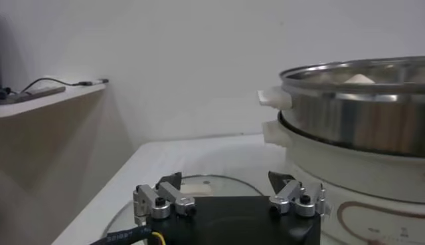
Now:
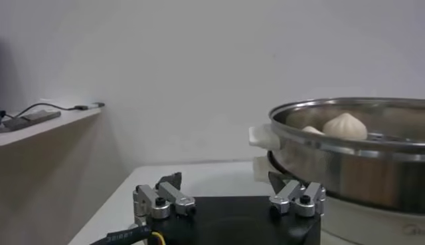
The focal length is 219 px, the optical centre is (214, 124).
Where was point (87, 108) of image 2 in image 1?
[91, 83]
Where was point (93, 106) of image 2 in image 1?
[98, 82]
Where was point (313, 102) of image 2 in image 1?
[325, 66]
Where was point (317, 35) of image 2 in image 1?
out of view
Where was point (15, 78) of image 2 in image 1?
[17, 56]
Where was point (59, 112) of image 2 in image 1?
[63, 87]
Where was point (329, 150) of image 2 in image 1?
[344, 99]
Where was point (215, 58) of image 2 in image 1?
[219, 28]
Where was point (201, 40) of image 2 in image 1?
[205, 9]
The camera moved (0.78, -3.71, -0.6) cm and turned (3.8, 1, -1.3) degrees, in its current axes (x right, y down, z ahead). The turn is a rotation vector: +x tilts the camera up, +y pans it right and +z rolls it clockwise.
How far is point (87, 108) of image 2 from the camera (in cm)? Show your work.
Same point in image 1: (91, 83)
Lens distortion: small
Corrected for the turn = (91, 83) rotated by (-3.8, -1, 1.3) degrees = (88, 95)
Shift in y = 95 - 108 = -13 px
Pixels from centre = 95 - 124 = -29 px
Depth = (focal length * move down - pixels from centre * move ahead) / shift = (219 * (-3.71) - (-29) * (-0.6)) / (-13) = (-812.49 - 17.4) / (-13) = -829.89 / (-13) = 63.8 cm
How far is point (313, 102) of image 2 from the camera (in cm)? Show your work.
Same point in image 1: (325, 66)
Lens distortion: small
Corrected for the turn = (325, 66) rotated by (-3.8, -1, 1.3) degrees = (320, 84)
Shift in y = 84 - 102 = -18 px
Pixels from centre = 84 - 124 = -40 px
Depth = (focal length * move down - pixels from centre * move ahead) / shift = (219 * (-3.71) - (-40) * (-0.6)) / (-18) = (-812.49 - 24) / (-18) = -836.49 / (-18) = 46.5 cm
